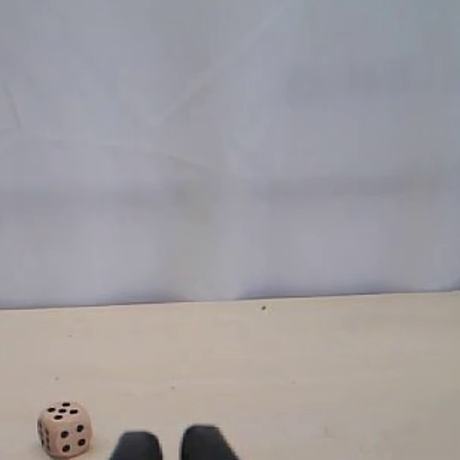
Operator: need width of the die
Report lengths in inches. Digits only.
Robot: 1.4
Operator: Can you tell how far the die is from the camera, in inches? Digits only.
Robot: 19.2
